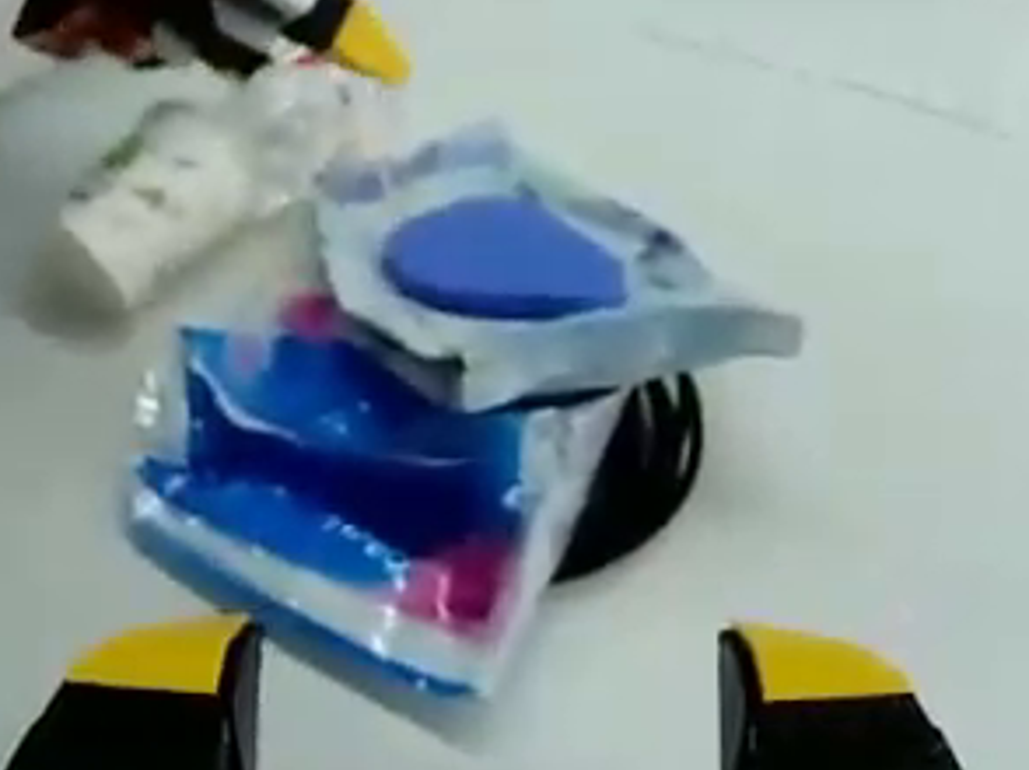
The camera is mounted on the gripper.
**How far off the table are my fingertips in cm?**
6.7 centimeters

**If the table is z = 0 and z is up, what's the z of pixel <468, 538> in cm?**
2.8 centimeters

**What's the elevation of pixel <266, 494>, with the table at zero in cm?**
1.6 centimeters

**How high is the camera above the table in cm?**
19.0 centimeters

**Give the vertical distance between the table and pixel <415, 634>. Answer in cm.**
1.7 centimeters

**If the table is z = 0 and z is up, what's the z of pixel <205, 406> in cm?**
2.8 centimeters

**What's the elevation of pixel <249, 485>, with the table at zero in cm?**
1.6 centimeters

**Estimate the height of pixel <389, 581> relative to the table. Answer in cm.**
1.7 centimeters

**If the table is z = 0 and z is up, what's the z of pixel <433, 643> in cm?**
1.8 centimeters

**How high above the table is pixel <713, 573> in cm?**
0.0 centimeters

